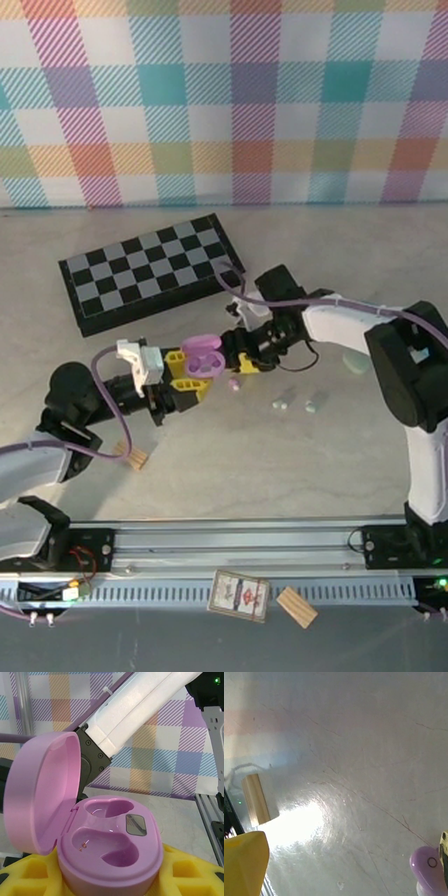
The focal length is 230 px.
Input: Give the sideways, vertical and forward/back distances from the fingertips to the purple bud at <427, 867>. (in cm)
Output: right: 3.2, down: 1.5 and forward: 0.0
